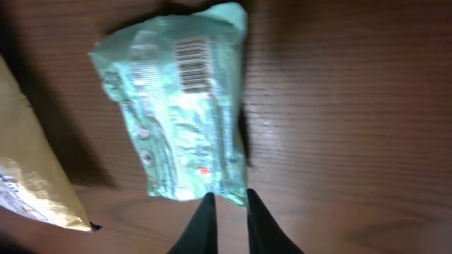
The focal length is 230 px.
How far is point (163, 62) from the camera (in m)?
0.102
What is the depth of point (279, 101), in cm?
13.2
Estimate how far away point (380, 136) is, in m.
0.133
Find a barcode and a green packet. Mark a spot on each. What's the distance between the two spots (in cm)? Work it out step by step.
Barcode: at (192, 53), depth ≈ 9.9 cm
Green packet: at (167, 62), depth ≈ 10.2 cm
Gap in the image plane ≈ 1.2 cm
Depth gap = 10.2 − 9.9 = 0.3 cm
Straight-line distance = √(gap in the image plane² + depth gap²) = √(1.2² + 0.3²) = 1.2 cm
